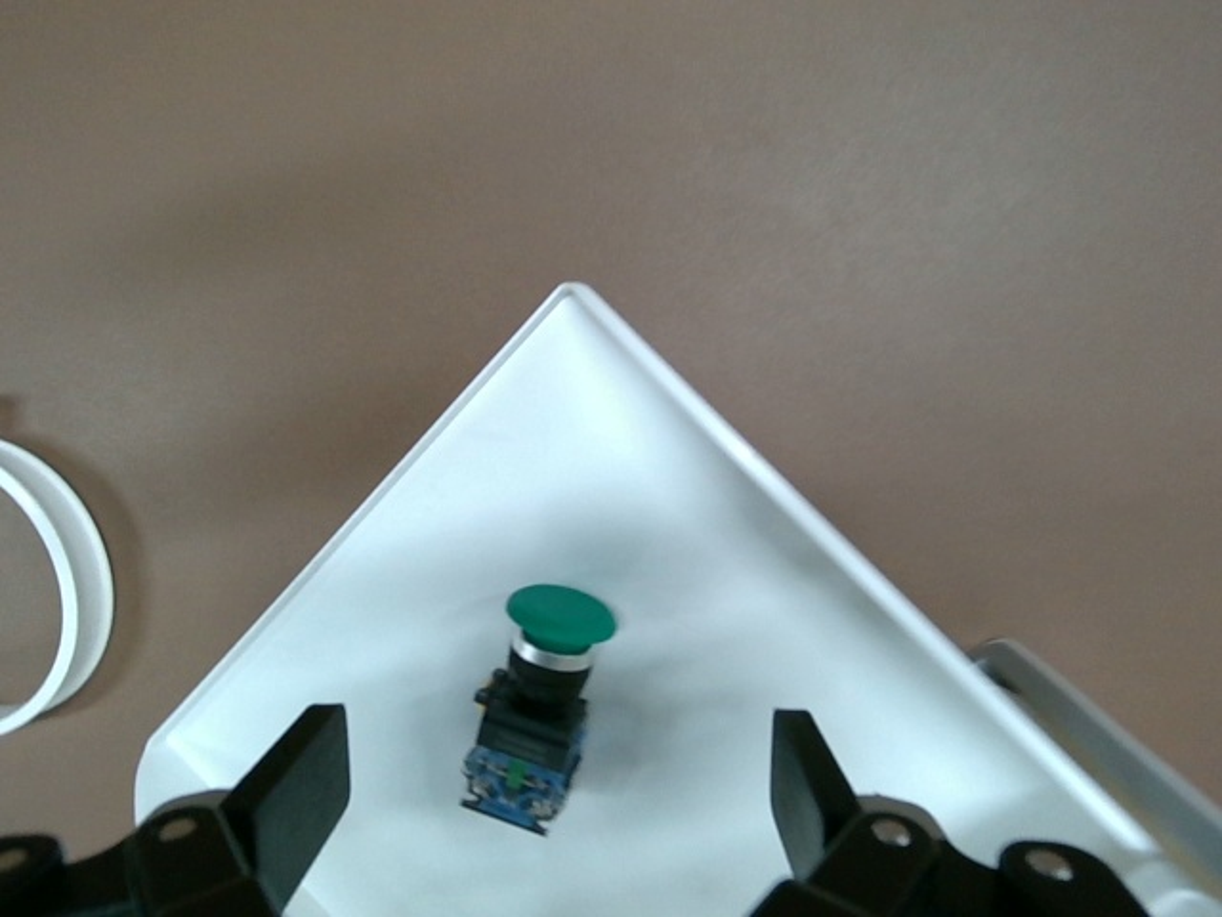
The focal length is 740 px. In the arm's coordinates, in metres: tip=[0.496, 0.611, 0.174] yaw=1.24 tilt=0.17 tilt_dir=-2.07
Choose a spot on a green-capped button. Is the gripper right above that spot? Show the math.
Green-capped button: pixel (562, 619)
Spot straight below the gripper: (633, 597)
Error right in the picture ~ -0.022 m
Error up in the picture ~ -0.002 m
Picture right, in the arm's axes = (cos(yaw), sin(yaw)) = (cos(1.24), sin(1.24)) = (0.325, 0.946)
Picture up, in the arm's axes = (-sin(yaw), cos(yaw)) = (-0.946, 0.325)
Move = error right * picture right + error up * picture up = -0.022 * (0.325, 0.946) + (-0.002) * (-0.946, 0.325) = (-0.005, -0.021) m
Target = tip + move = (0.496, 0.611) + (-0.005, -0.021) = (0.491, 0.590) m
Length of the move = sqrt((-0.005)**2 + (-0.021)**2) = 0.022 m
Lined up (within 0.02 m)? 0.022 >= 0.02, so no
